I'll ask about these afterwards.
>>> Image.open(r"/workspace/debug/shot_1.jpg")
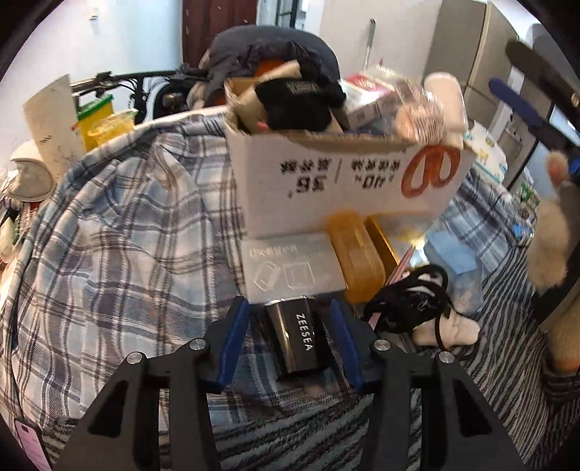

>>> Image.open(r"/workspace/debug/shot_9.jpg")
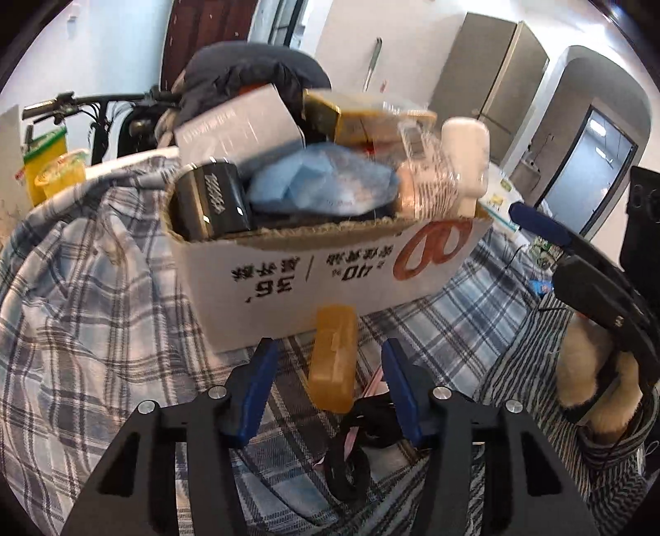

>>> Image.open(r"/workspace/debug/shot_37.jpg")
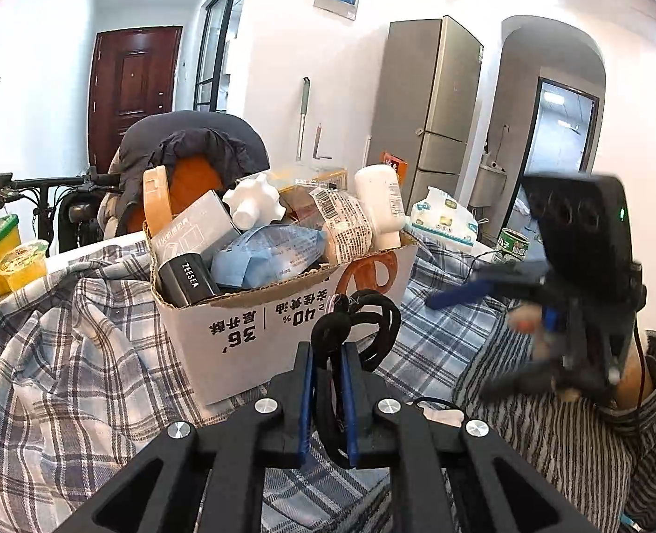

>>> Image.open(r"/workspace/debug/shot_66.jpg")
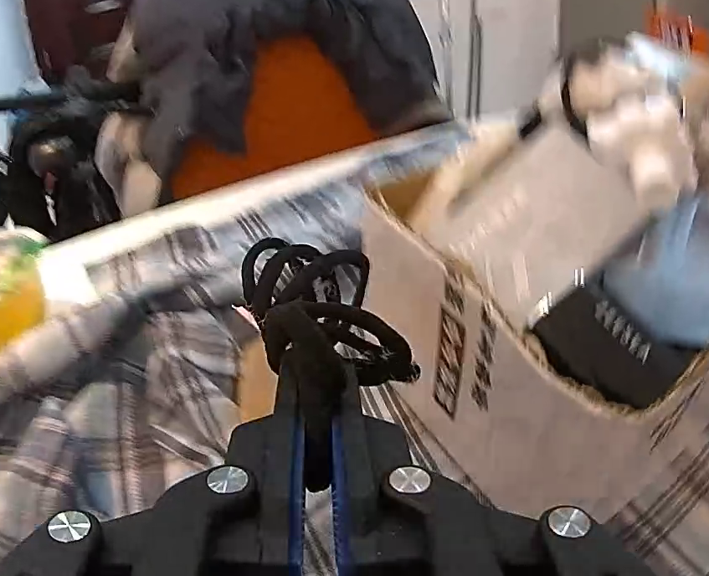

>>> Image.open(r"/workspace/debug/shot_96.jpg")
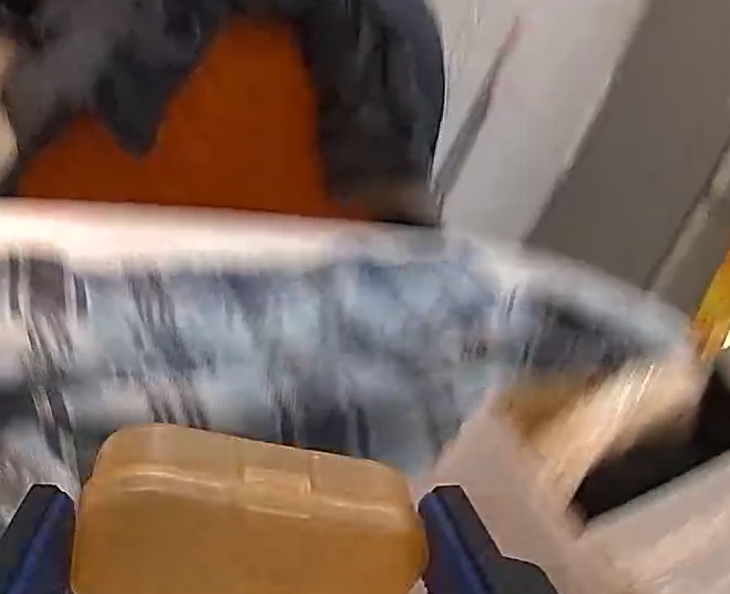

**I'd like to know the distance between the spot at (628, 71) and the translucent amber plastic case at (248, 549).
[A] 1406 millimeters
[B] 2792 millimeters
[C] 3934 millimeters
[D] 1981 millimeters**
D

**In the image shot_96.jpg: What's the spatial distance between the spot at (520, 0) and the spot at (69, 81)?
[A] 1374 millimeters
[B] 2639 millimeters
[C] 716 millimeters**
A

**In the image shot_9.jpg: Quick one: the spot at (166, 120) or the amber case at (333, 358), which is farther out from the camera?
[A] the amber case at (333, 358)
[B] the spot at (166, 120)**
B

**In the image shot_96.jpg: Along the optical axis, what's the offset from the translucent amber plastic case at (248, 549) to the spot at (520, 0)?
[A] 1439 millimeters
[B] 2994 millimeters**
A

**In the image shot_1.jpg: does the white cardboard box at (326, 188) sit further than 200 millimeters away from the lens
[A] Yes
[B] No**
B

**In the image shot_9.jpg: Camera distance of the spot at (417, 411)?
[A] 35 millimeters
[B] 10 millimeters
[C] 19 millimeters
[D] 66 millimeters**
D

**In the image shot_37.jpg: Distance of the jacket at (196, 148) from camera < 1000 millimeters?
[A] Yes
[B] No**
A

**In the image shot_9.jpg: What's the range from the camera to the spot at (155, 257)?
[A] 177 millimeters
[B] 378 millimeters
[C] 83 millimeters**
A

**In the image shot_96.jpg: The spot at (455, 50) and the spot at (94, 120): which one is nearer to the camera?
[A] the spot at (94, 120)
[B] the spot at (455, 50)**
A

